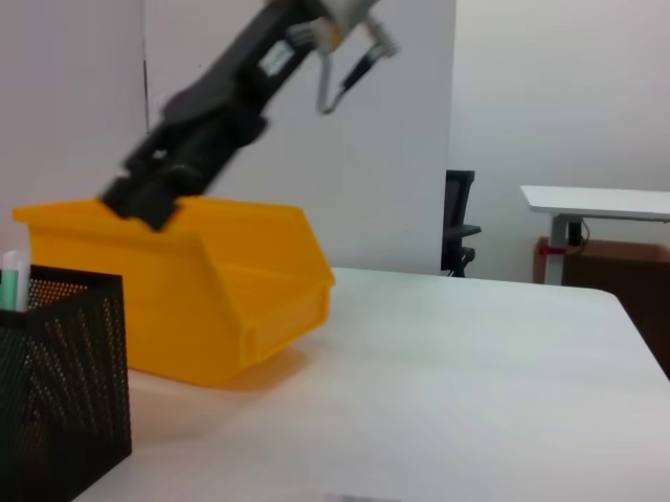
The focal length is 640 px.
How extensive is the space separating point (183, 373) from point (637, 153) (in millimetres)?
2670

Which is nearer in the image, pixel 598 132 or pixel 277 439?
pixel 277 439

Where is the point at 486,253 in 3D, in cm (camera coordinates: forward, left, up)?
(292.1, -72.3, 0.2)

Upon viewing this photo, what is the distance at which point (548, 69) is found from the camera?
268.6 cm

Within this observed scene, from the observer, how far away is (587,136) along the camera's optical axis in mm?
2711

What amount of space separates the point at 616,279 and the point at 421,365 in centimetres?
216.9

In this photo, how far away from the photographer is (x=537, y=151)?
9.066 ft

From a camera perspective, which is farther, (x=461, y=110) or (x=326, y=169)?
(x=461, y=110)

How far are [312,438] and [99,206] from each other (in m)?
0.31

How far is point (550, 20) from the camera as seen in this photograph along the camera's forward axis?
8.665 feet

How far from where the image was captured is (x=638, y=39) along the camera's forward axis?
2597 millimetres

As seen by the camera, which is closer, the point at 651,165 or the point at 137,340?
the point at 137,340

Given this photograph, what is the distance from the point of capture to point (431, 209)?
0.83 meters

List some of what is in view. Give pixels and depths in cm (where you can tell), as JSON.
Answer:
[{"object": "black chair", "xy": [462, 236]}, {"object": "green-and-white stick", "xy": [14, 280]}, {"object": "black square metal-mesh pen holder", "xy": [63, 366]}, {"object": "white desk", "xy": [596, 203], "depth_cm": 209.3}]

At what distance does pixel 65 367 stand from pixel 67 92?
0.48 metres

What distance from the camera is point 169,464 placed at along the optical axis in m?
0.37

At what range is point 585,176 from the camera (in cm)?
274.6

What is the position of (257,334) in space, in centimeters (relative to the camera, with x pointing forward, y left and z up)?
(43.6, 4.9, -5.5)
